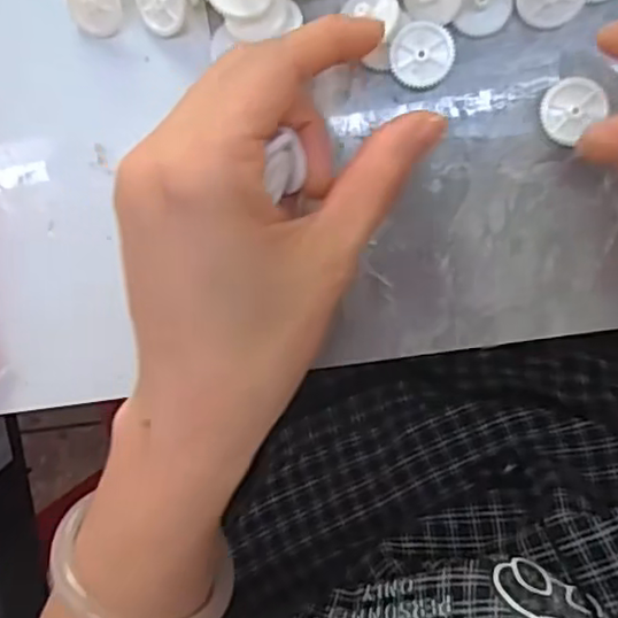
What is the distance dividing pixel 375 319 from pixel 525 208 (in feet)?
0.218

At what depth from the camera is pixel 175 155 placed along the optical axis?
0.189 m

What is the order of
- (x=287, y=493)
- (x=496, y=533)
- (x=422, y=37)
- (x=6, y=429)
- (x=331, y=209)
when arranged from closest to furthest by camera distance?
1. (x=331, y=209)
2. (x=422, y=37)
3. (x=496, y=533)
4. (x=287, y=493)
5. (x=6, y=429)

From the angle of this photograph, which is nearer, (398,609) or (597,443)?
(398,609)

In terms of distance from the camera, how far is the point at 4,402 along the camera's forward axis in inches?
11.54

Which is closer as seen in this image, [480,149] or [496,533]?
[480,149]

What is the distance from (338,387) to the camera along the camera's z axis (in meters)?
0.407

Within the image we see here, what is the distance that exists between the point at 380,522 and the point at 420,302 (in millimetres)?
144

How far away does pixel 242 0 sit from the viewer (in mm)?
238

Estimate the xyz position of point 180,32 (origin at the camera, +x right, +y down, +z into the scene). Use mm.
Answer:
(-46, -100, 258)

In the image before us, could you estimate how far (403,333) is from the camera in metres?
0.269

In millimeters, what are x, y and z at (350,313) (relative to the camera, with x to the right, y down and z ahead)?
(15, 1, 269)

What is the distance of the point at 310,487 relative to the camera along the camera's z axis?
376 mm

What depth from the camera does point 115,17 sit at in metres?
0.256

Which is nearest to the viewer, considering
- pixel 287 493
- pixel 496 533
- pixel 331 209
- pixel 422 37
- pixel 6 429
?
pixel 331 209

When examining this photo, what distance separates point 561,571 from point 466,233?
14.7cm

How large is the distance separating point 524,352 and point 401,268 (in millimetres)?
173

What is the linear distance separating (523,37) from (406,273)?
9.1 centimetres

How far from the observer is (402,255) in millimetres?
263

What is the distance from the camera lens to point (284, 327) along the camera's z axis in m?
0.212

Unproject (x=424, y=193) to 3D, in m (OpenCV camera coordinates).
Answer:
(0.041, -0.042, 0.259)

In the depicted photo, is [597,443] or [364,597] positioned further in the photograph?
[597,443]

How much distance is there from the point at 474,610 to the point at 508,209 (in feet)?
0.466
